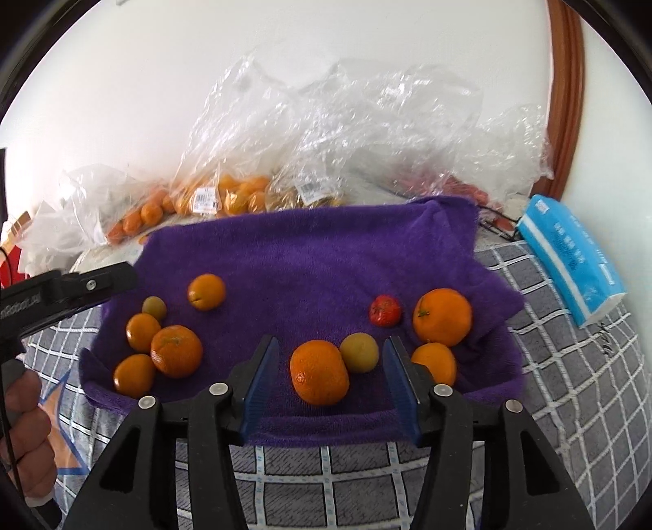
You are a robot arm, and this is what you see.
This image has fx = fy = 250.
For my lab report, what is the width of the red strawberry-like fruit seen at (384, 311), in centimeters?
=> 2.5 centimeters
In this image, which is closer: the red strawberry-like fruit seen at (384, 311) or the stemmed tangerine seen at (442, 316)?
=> the stemmed tangerine
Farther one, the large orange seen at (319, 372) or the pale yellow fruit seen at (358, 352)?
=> the pale yellow fruit
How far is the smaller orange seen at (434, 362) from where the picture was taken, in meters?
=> 0.137 meters
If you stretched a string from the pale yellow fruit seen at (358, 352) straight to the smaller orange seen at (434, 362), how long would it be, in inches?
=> 1.9 inches
